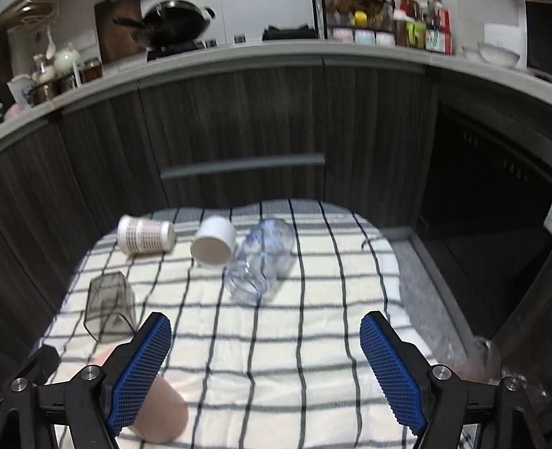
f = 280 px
sensor-to-pink cup at (166, 416) distance:
20.3 centimeters
sensor-to-surface at (119, 296) distance:
32.7 centimeters
sensor-to-surface at (243, 109) distance:
83.1 centimeters
sensor-to-surface at (253, 195) distance:
100.8 centimeters
sensor-to-surface at (484, 163) distance:
58.9 centimeters
sensor-to-surface at (384, 137) distance:
89.2 centimeters
farther from lens, the surface at (207, 36) or the surface at (187, 147):
the surface at (207, 36)
